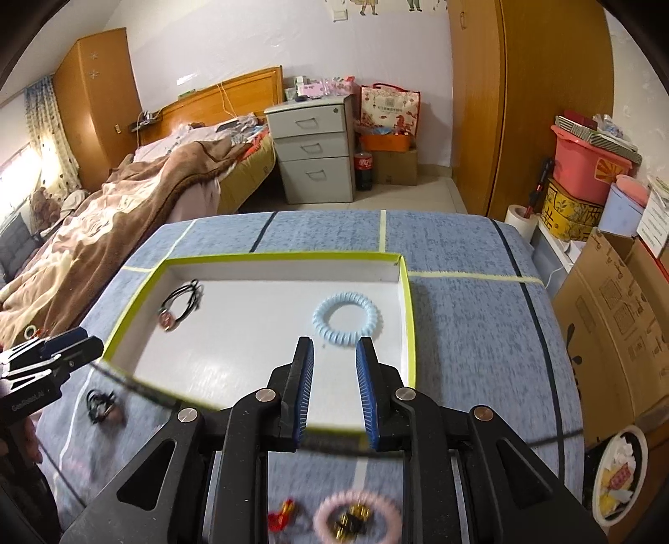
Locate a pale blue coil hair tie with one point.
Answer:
(346, 320)

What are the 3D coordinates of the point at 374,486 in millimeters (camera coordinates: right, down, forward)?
(26, 127, 122)

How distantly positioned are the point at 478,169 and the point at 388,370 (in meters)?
1.129

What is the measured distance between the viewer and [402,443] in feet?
0.211

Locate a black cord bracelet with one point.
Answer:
[181,307]

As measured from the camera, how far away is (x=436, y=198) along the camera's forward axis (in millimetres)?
1324

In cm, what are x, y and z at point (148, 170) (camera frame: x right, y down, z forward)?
(-101.8, -61.0, 105.7)

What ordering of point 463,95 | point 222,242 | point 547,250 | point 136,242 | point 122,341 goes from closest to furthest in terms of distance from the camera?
point 122,341 → point 222,242 → point 136,242 → point 547,250 → point 463,95

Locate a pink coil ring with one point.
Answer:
(321, 517)

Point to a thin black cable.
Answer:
[63, 478]

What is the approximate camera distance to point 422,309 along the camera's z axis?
0.213 m

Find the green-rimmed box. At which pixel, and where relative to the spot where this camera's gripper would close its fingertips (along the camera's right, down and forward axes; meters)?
[407, 317], offset (0.053, -0.010, 0.049)

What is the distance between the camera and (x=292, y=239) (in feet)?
0.996

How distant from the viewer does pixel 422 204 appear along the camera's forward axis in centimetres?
129.3

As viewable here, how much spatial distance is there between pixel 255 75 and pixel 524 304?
177.2 centimetres

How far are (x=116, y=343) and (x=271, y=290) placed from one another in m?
0.179

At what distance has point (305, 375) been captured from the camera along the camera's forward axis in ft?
0.294

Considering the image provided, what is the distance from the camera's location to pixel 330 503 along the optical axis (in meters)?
0.112

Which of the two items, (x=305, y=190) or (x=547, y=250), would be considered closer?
(x=547, y=250)

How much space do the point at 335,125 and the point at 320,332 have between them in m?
1.139

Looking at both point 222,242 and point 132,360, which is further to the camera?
point 222,242

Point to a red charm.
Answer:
[281, 517]

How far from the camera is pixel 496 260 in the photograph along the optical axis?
0.242 meters
